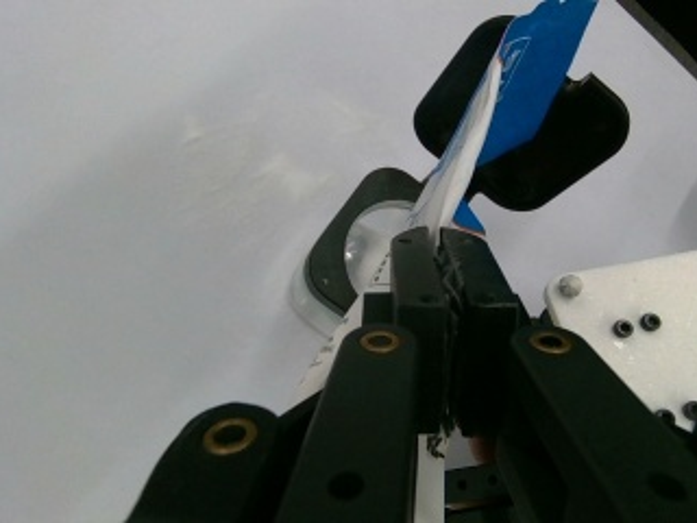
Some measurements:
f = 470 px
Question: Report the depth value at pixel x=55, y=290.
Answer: 25.5 centimeters

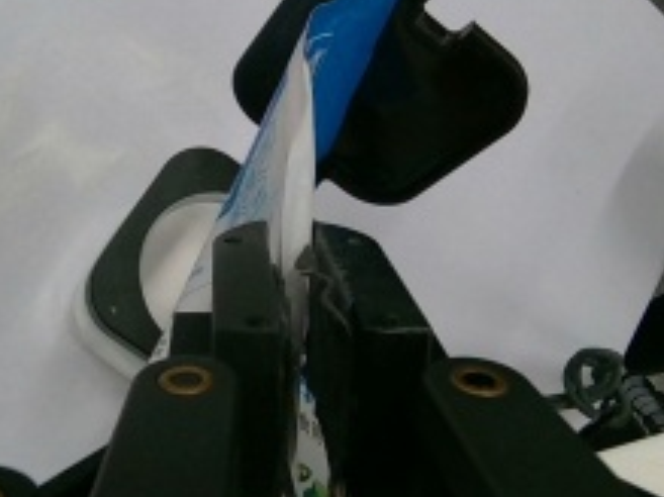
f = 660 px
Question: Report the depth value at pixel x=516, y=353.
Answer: 37.2 centimeters

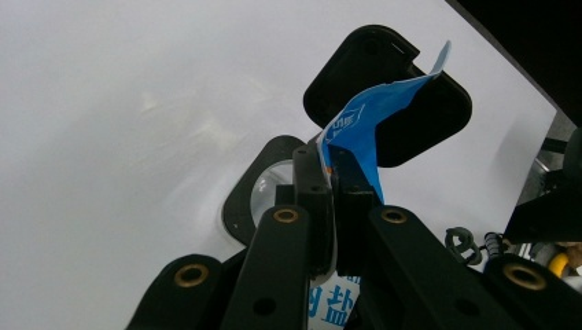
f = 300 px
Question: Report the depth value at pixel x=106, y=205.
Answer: 22.3 centimeters

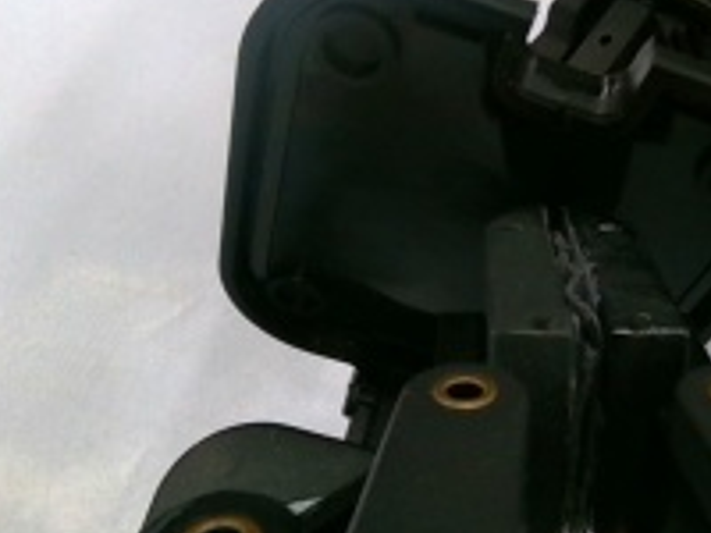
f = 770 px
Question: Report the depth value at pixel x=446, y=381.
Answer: 7.5 centimeters

